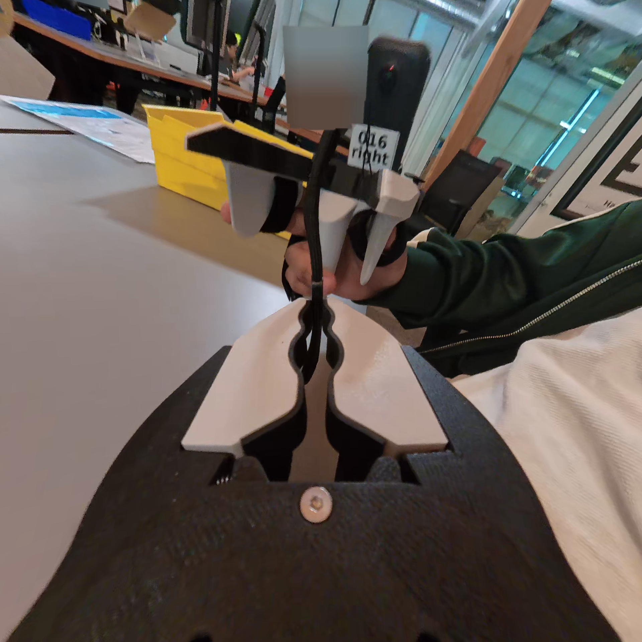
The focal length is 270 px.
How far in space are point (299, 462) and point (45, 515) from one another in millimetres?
126

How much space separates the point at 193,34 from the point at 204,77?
2847 millimetres

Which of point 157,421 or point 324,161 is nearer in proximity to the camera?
point 157,421

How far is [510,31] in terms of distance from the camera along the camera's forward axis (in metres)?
1.94

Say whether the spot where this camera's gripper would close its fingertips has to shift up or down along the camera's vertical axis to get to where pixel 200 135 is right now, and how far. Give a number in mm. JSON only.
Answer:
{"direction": "up", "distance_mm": 78}

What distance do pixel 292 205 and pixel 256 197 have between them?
2.9 centimetres

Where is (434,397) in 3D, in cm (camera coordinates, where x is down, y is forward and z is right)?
(2.2, 7.6, 3.2)

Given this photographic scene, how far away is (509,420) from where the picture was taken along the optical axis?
21.8 cm

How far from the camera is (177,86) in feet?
7.31

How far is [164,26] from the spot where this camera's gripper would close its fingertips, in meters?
3.03

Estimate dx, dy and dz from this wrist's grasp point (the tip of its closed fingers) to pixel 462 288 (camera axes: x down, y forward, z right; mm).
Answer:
(-29, 176, 170)

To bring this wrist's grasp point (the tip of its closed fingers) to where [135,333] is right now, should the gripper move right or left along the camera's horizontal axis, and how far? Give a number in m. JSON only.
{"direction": "left", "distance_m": 0.145}

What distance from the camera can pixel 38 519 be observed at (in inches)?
4.81

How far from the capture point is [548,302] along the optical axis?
29.9 cm

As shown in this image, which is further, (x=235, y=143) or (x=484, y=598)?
(x=235, y=143)

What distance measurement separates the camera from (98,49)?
1.64 metres

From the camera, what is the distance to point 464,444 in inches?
2.52

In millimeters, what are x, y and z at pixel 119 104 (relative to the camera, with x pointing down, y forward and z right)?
(-2032, 2527, -1894)

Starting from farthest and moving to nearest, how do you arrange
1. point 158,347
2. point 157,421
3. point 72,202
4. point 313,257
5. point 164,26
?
1. point 164,26
2. point 72,202
3. point 158,347
4. point 313,257
5. point 157,421

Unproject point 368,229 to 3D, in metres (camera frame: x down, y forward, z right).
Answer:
(-0.058, 0.169, 0.030)

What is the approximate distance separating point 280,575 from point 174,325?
0.749 feet

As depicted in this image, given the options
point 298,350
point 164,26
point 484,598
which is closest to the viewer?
point 484,598

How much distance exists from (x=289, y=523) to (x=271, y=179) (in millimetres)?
181

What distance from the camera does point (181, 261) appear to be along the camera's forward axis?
304 mm

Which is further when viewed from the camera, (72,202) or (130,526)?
(72,202)

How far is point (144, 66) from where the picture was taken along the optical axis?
182.5 cm

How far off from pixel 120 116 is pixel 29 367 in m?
0.78
